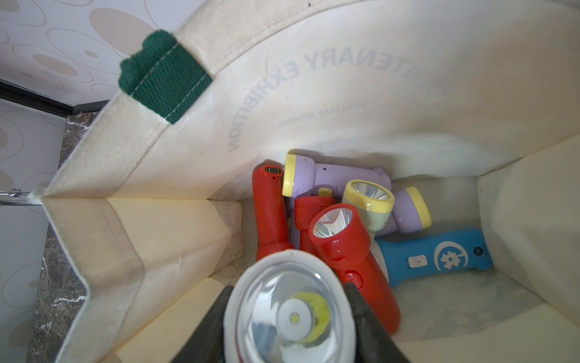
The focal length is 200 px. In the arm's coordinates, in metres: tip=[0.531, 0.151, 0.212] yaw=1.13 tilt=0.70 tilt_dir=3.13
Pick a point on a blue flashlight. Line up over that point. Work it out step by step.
Blue flashlight: at (439, 257)
Where the gripper would land: (290, 296)
Error right in the image ≈ 0.105 m
Error up in the image ≈ -0.002 m
Image right, in the arm's axes = (cos(yaw), sin(yaw)) = (cos(1.13), sin(1.13)) = (0.427, 0.904)
Image up, in the arm's axes = (-sin(yaw), cos(yaw)) = (-0.904, 0.427)
Move = error right × image right + error up × image up = 0.105 × (0.427, 0.904) + (-0.002) × (-0.904, 0.427) = (0.047, 0.094) m
Target = tip + move = (0.531, 0.151) + (0.047, 0.094) = (0.578, 0.245) m
Length of the move = √(0.047² + 0.094²) = 0.105 m
Lined up before the move (within 0.02 m)? 0.105 ≥ 0.02, so no
